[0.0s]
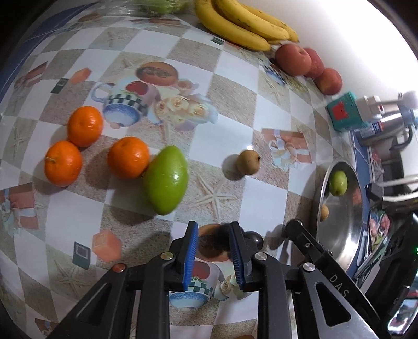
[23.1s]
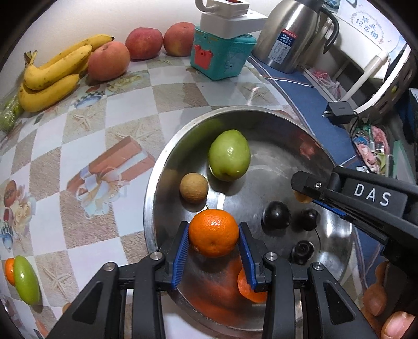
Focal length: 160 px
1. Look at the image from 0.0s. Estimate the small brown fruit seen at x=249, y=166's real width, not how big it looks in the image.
2.6 centimeters
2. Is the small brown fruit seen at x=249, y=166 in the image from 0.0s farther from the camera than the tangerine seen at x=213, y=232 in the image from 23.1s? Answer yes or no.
yes
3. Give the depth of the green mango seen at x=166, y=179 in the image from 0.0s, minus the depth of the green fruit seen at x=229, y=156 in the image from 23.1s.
-2.3 centimeters
